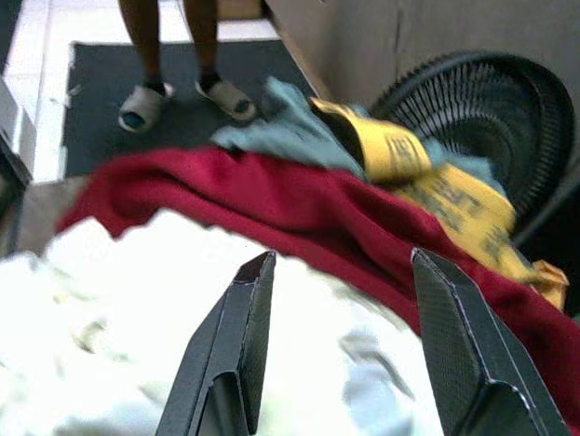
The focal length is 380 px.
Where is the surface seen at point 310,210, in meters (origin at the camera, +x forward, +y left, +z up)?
(0.173, -0.009, 0.003)

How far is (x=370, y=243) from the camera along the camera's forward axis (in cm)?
16.5

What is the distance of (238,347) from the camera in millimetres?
72

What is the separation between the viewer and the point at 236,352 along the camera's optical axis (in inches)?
2.80

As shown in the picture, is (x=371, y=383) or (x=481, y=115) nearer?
(x=371, y=383)

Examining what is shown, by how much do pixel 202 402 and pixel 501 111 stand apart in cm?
57.6

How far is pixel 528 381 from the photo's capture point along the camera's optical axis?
65 mm

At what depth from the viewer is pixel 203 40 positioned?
1202 millimetres

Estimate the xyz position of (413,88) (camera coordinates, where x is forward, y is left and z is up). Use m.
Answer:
(0.470, -0.153, 0.158)

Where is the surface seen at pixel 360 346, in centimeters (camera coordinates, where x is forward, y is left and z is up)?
(15.6, -2.9, -5.2)

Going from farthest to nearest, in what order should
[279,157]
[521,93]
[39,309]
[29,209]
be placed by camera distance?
1. [29,209]
2. [521,93]
3. [279,157]
4. [39,309]

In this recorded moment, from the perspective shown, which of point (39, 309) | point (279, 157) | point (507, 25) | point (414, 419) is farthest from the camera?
point (507, 25)

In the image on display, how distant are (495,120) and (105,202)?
51.7cm

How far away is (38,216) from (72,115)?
389 millimetres

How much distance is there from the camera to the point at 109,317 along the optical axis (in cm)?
15.0

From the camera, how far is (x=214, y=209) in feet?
0.597

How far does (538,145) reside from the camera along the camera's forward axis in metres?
0.550

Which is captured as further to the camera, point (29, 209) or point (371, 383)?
point (29, 209)

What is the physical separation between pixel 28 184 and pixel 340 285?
111.0cm

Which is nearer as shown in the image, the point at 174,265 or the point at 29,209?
the point at 174,265

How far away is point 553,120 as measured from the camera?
53.0cm

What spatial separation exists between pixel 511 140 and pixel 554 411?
0.571 m

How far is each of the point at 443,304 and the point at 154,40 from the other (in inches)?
49.32
